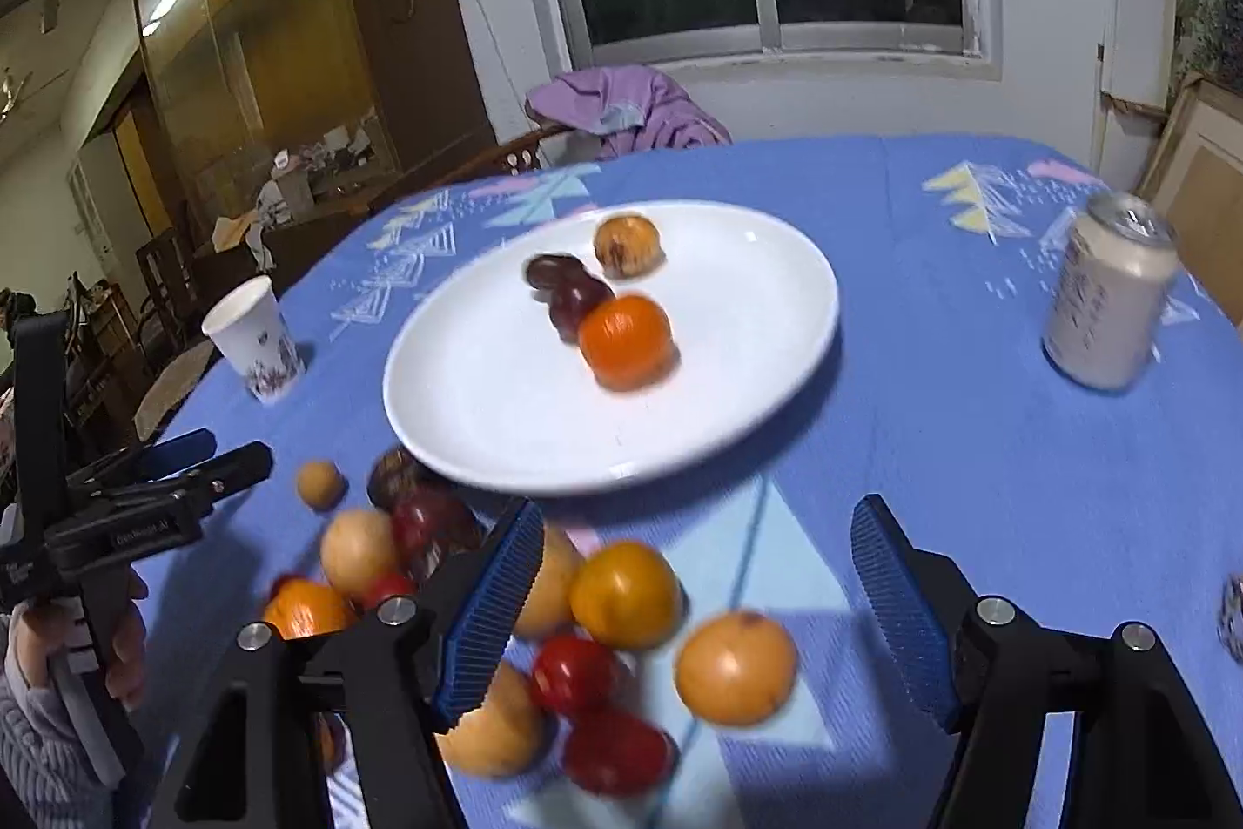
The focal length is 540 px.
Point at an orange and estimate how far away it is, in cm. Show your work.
Pixel: (626, 335)
Edges: (609, 300), (646, 384)
Size in pixels = √((646 − 609)² + (384 − 300)²) = 92 px
True size ≈ 4.3 cm
Depth = focal length × true size ÷ size in pixels = 540 × 4.3 ÷ 92 = 25.2 cm
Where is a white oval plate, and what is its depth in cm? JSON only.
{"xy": [500, 406], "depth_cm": 27.6}
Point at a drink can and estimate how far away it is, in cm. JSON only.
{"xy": [1119, 269], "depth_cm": 18.5}
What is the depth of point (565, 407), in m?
0.27
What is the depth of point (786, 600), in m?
0.18
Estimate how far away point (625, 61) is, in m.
1.32
